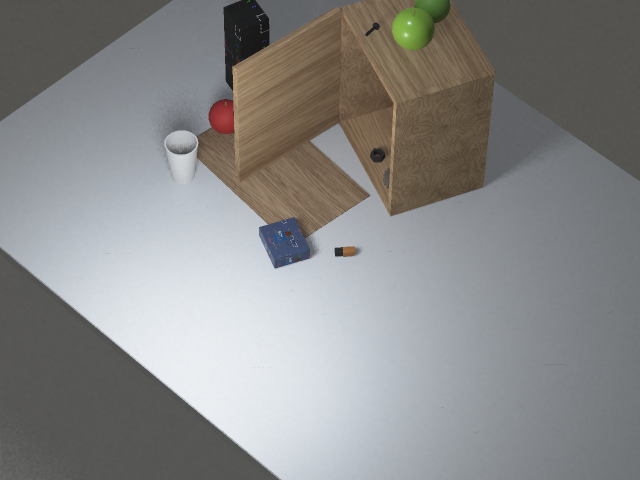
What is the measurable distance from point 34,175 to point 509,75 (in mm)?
1668

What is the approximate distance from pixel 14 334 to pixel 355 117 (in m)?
1.114

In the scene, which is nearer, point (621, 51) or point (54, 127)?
point (54, 127)

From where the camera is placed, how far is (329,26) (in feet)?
14.511

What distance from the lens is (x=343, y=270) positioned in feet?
14.555

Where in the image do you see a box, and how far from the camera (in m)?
(284,242), 4.439 m

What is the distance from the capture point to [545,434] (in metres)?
4.202

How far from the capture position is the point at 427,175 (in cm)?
446.7

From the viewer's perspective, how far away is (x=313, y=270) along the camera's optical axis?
14.552 ft

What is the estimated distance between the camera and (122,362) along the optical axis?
5263 mm

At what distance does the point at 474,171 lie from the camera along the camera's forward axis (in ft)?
14.823

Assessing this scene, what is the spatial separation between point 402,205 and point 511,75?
4.642 feet

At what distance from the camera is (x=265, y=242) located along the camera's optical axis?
4446 millimetres

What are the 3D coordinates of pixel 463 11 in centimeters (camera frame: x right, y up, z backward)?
(37.4, 59.6, -598.1)

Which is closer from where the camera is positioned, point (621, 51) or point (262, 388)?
point (262, 388)

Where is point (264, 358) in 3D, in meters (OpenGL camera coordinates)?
(-0.104, -0.222, -4.303)

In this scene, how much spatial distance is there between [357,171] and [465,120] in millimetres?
307

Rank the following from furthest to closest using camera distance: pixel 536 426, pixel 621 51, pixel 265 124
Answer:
pixel 621 51, pixel 265 124, pixel 536 426
